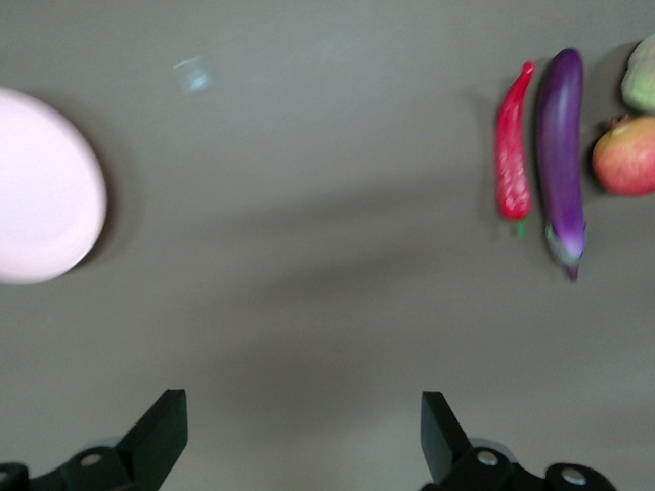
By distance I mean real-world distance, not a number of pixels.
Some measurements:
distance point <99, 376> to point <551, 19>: 26 in
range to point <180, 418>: 6 in
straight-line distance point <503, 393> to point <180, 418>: 19 in
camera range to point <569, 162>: 16 in
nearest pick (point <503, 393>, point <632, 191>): point <632, 191>
